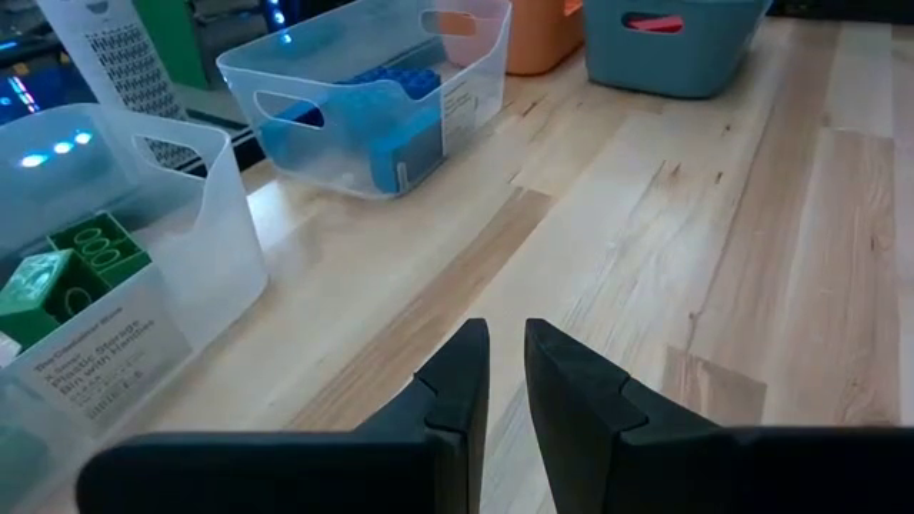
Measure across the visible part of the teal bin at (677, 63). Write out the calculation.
Actual size ≈ 12.5 cm
Edge pixels: (586, 49), (746, 49)
Size in the image = 746 - 586 = 160 px
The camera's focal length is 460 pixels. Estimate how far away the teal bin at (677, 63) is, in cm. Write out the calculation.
Depth = focal length · actual size / size in the image = 460 · 12.5 / 160 = 35.9 cm
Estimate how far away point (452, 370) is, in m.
0.077
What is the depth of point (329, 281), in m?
0.251
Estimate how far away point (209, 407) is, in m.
0.199
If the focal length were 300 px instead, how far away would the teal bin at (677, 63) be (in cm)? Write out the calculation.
Depth = focal length · actual size / size in the image = 300 · 12.5 / 160 = 23.4 cm
